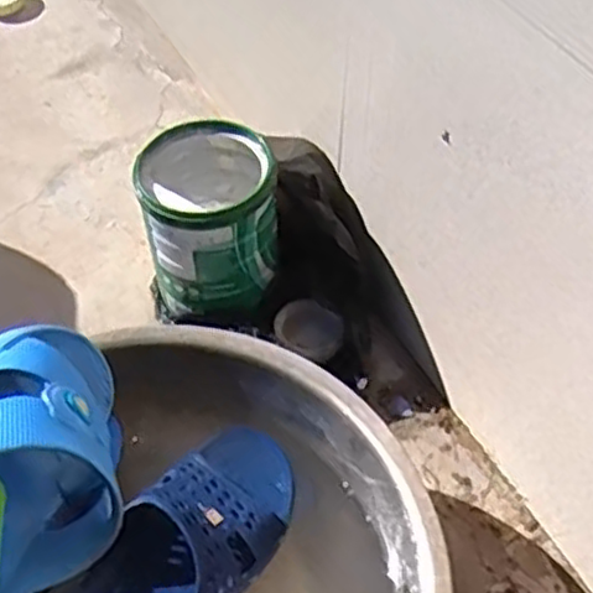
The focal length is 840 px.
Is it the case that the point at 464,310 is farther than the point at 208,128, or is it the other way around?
the point at 208,128

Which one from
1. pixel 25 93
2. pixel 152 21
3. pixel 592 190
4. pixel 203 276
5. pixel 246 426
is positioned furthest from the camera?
pixel 152 21

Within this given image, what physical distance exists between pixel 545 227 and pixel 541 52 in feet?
0.380

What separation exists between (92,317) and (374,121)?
358 mm

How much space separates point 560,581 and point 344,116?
44.0 centimetres

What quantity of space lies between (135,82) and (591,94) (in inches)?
30.35

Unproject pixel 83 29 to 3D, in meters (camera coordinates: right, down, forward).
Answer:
(-0.311, -0.390, 1.216)

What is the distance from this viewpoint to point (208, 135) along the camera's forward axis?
0.793 meters

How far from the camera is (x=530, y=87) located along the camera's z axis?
0.533 metres

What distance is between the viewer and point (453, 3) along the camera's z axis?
0.577 m

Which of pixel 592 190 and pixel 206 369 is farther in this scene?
pixel 206 369

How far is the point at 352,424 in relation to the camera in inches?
24.84

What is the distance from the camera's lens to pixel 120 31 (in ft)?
3.990

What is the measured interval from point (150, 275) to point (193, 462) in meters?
0.308

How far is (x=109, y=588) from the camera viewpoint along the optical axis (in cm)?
59.9

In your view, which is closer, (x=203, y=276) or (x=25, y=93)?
(x=203, y=276)

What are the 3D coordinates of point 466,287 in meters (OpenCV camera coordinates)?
(0.135, -0.007, 0.676)

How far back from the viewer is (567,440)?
25.10 inches

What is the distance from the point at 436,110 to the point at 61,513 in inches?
15.59

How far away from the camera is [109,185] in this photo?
991 millimetres

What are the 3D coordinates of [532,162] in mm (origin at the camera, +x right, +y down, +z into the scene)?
(154, -87, 558)

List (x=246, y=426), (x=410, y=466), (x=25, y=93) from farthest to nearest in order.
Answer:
1. (x=25, y=93)
2. (x=246, y=426)
3. (x=410, y=466)

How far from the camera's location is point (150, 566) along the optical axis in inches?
24.09
